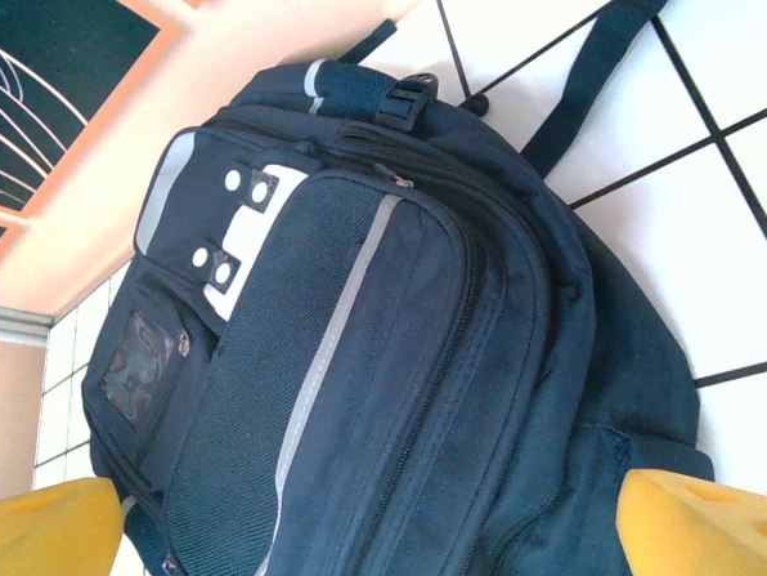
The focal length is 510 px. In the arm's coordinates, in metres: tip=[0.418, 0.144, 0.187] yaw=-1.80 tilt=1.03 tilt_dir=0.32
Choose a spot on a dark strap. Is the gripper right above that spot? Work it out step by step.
Dark strap: pixel (587, 84)
Where the gripper would land: (597, 499)
Gap right in the image ≈ 0.021 m
Gap up in the image ≈ 0.200 m
Image right, in the arm's axes = (cos(yaw), sin(yaw)) = (cos(-1.80), sin(-1.80)) = (-0.227, -0.974)
Image up, in the arm's axes = (-sin(yaw), cos(yaw)) = (0.974, -0.227)
Move = gap right × image right + gap up × image up = 0.021 × (-0.227, -0.974) + 0.200 × (0.974, -0.227) = (0.190, -0.066) m
Goal = tip + move = (0.418, 0.144) + (0.190, -0.066) = (0.608, 0.078) m
Length of the move = √(0.190² + (-0.066)²) = 0.201 m
Lined up (within 0.02 m)? 0.201 ≥ 0.02, so no
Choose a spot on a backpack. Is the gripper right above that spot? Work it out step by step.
Backpack: pixel (368, 335)
Where the gripper would land: (597, 499)
Gap right in the image ≈ -0.072 m
Gap up in the image ≈ 0.070 m
Image right, in the arm's axes = (cos(yaw), sin(yaw)) = (cos(-1.80), sin(-1.80)) = (-0.227, -0.974)
Image up, in the arm's axes = (-sin(yaw), cos(yaw)) = (0.974, -0.227)
Move = gap right × image right + gap up × image up = -0.072 × (-0.227, -0.974) + 0.070 × (0.974, -0.227) = (0.085, 0.054) m
Goal = tip + move = (0.418, 0.144) + (0.085, 0.054) = (0.503, 0.198) m
Length of the move = √(0.085² + 0.054²) = 0.101 m
Lined up (within 0.02 m)? 0.101 ≥ 0.02, so no
